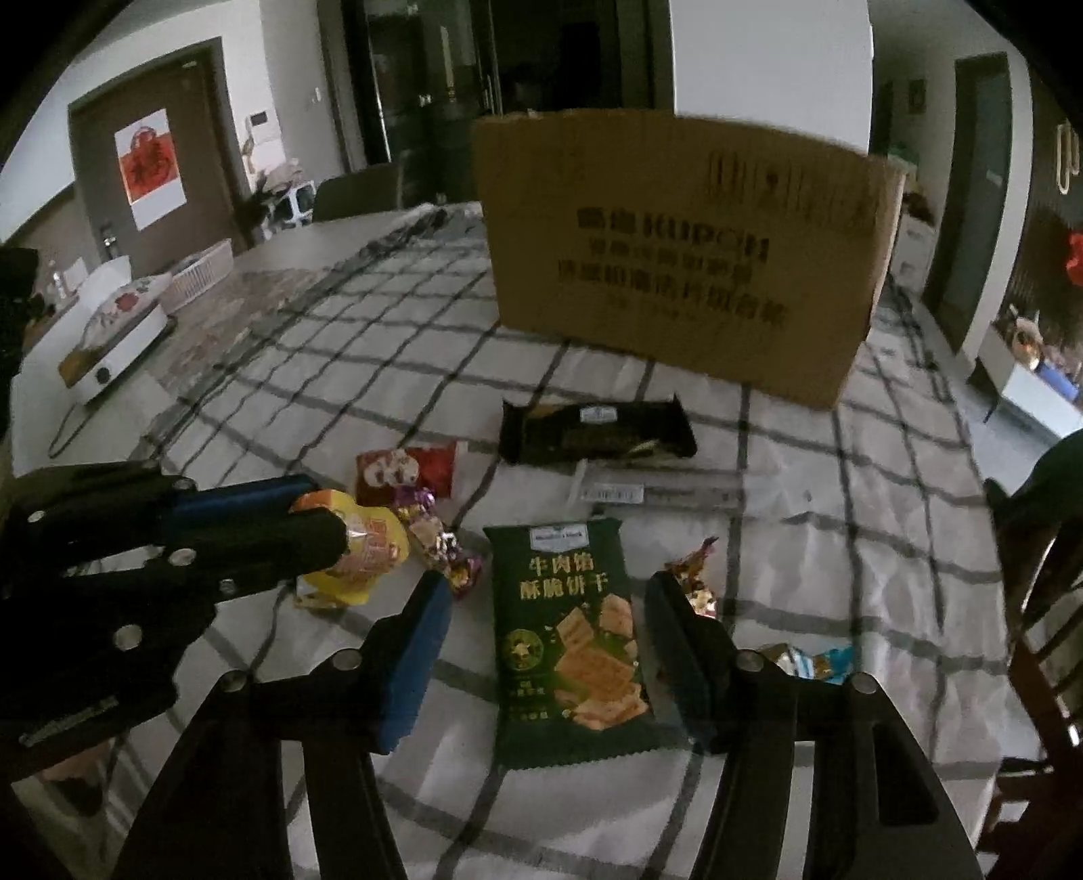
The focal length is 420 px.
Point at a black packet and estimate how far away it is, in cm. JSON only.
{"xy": [600, 430], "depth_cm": 19.8}
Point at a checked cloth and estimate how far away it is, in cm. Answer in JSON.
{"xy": [845, 488], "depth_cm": 17.1}
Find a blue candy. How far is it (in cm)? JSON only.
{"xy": [816, 661], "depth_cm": 11.6}
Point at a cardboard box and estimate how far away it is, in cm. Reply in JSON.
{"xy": [684, 250], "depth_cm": 18.3}
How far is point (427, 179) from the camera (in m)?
1.53
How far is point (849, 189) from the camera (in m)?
0.12
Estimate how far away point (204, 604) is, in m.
0.07
